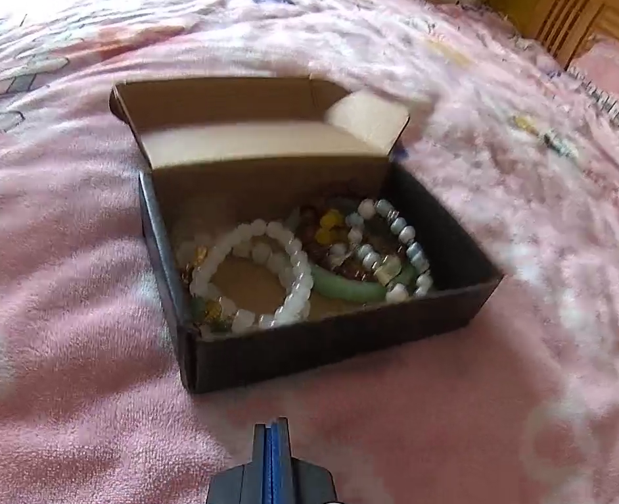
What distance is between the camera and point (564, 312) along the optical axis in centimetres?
23.4

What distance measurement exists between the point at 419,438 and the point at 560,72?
1400 mm

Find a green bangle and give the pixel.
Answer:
(347, 289)

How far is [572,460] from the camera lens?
0.157 metres

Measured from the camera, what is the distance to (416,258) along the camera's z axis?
0.204m

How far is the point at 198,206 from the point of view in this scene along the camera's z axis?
19.8cm

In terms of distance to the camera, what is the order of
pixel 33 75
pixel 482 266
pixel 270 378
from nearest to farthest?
pixel 270 378, pixel 482 266, pixel 33 75

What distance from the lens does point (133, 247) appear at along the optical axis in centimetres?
18.9

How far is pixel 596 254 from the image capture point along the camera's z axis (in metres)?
0.317

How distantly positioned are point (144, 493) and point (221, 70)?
35.2cm

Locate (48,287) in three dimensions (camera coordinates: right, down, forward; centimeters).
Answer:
(-11.7, 1.1, 15.6)

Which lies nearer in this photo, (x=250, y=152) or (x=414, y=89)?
(x=250, y=152)

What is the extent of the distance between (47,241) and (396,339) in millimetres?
175

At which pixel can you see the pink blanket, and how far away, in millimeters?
(6,414), 113 millimeters

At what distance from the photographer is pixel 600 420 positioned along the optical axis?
0.577ft

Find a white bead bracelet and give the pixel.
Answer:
(269,276)

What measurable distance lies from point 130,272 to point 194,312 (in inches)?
1.80

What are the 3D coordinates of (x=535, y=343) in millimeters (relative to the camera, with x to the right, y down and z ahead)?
(132, 45, 204)

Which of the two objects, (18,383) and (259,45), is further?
(259,45)

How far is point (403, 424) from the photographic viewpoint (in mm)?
151
